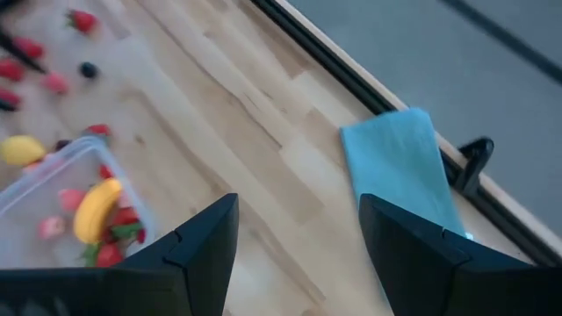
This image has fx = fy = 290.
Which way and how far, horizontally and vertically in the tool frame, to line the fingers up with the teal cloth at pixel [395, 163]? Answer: 14.4 cm to the right; 8.7 cm down
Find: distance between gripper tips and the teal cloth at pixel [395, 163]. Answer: 30.6 cm
